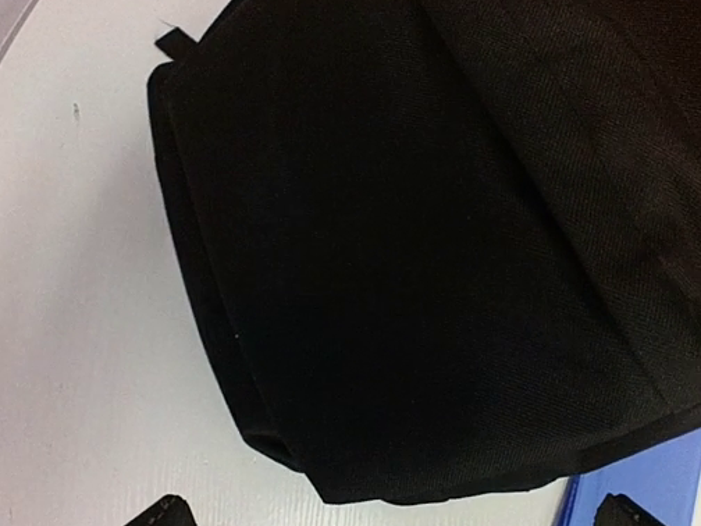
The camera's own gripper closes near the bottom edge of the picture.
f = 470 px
Operator: Report fingertip-to-blue folder range. In metres, please.
Robot: 0.360 m
